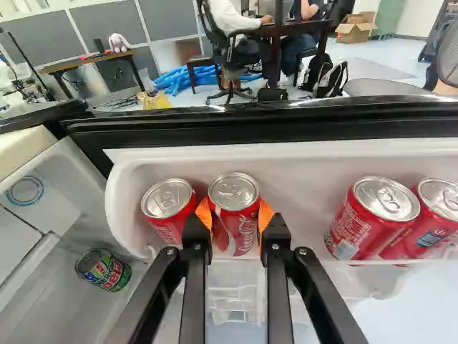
I'm about to grab the red drink can at [234, 191]. How wide is it? In millimeters, please. Reply in plain English. That'd be about 43 mm.
